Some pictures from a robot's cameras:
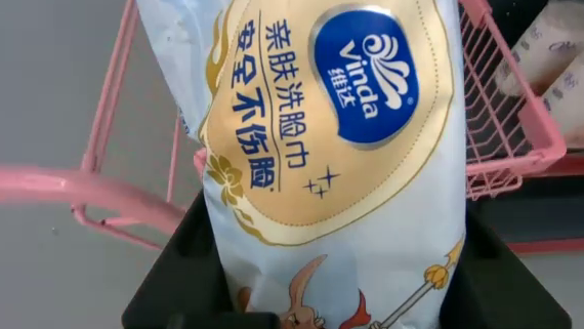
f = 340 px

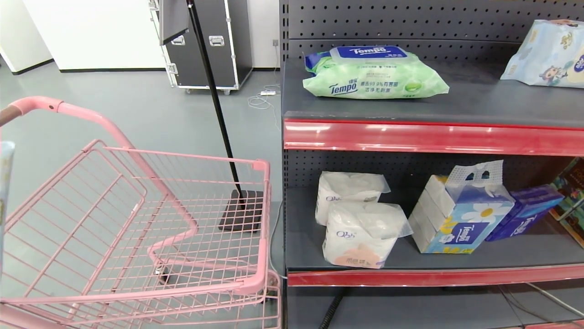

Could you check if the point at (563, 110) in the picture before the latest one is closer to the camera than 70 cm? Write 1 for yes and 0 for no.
1
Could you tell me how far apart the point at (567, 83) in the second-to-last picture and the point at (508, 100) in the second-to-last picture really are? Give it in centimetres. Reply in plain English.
It comes to 10.9 cm.
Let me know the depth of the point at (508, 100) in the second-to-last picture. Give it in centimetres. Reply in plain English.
Roughly 59.7 cm from the viewpoint.
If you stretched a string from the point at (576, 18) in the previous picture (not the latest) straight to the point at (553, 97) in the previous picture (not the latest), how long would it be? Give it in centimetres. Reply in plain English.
The distance is about 11.6 cm.
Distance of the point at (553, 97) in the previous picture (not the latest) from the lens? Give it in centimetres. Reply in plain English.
Estimated at 51.7 cm.
